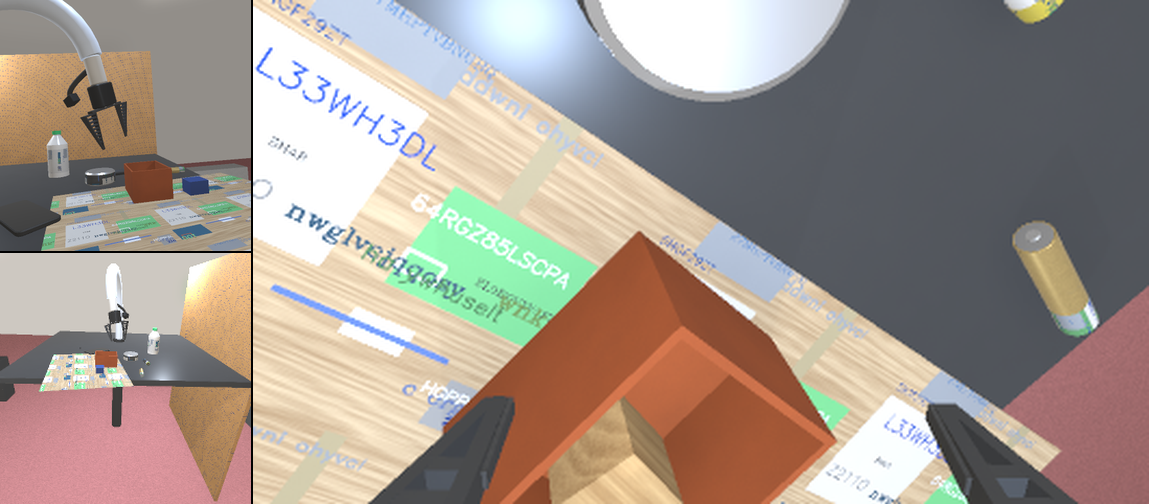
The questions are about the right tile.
**Operator question: how far should I jog the arm left/right and up/down to center on the block at [615, 479] in m? Positive means right and up.**
-0.033, -0.092

**How far is the fingertip position from the bin in m?**
0.154

**How far forward of the tool tip is the block at [615, 479], along the tool axis in m?**
0.075

